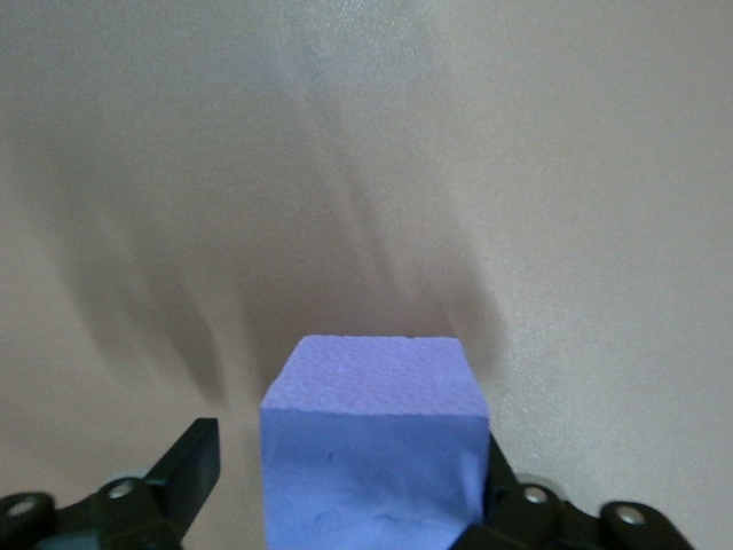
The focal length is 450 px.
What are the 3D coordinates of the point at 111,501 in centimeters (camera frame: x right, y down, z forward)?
(-6.0, 5.1, 10.2)

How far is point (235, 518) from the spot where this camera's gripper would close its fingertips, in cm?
6.3

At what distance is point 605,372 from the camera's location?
16.5 cm

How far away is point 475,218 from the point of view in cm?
15.8

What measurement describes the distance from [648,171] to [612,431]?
0.319 feet

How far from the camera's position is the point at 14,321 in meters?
0.174

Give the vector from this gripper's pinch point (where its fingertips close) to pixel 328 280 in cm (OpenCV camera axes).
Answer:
(-0.5, -6.2, 0.0)

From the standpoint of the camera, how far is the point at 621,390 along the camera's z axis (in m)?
0.166

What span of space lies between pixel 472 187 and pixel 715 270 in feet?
0.301

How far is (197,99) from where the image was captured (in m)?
0.156

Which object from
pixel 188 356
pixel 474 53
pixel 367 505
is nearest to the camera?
pixel 367 505

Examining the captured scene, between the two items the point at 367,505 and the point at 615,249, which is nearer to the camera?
the point at 367,505

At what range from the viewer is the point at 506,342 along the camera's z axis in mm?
165

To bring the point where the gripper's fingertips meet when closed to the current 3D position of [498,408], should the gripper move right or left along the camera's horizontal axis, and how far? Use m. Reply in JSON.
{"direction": "right", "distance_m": 0.060}

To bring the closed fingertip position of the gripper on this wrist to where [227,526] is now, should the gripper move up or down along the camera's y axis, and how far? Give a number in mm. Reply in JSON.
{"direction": "down", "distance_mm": 41}

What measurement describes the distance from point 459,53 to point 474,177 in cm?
4.1

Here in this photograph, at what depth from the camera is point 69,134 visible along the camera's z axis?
160 mm

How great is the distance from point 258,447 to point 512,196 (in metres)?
0.138

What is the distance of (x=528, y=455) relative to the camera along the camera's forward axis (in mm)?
173

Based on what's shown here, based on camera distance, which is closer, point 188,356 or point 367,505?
point 367,505

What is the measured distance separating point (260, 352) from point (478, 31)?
13.8 cm

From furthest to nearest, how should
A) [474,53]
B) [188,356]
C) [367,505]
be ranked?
[188,356], [474,53], [367,505]

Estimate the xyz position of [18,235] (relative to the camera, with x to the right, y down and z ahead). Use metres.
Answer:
(-0.134, -0.017, 0.168)

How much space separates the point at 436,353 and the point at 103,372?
0.434 feet

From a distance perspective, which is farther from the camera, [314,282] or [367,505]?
[314,282]

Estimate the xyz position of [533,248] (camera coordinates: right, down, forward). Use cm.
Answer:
(5.8, -1.1, 15.9)

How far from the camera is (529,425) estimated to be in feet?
0.559
